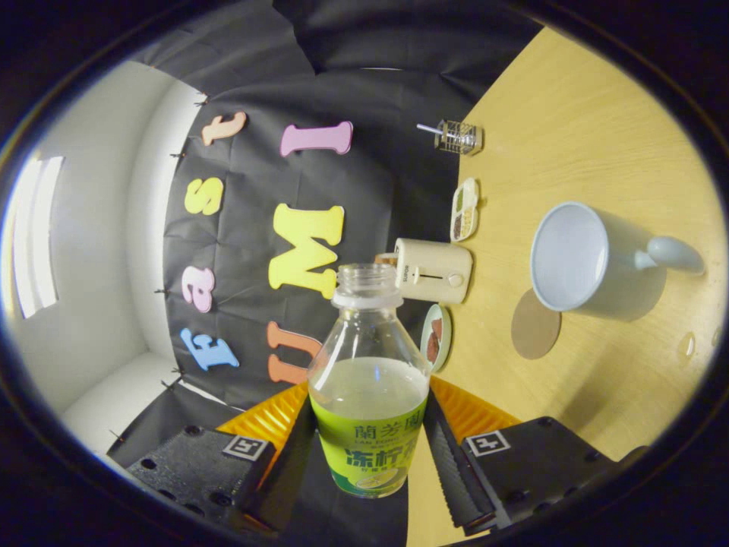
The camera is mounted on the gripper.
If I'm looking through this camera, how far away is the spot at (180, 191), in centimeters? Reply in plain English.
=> The distance between the lens and the spot at (180, 191) is 90.7 cm.
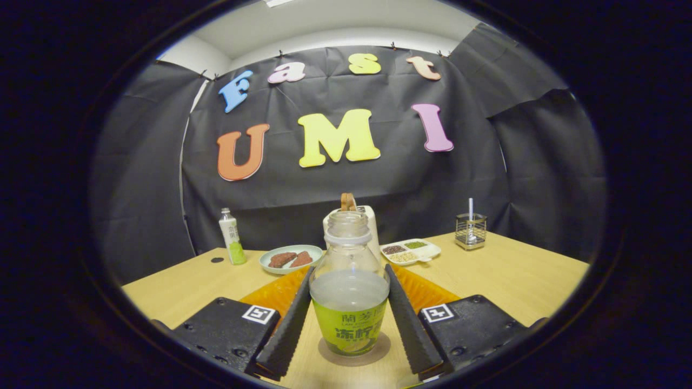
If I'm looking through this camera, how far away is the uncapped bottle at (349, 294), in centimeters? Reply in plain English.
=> The distance between the lens and the uncapped bottle at (349, 294) is 9.2 cm.
